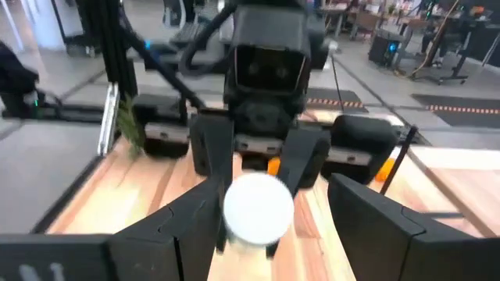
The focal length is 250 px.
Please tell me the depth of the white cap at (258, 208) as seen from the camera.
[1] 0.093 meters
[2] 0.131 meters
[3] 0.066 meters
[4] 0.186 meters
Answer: 1
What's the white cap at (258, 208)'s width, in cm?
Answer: 2.6 centimeters
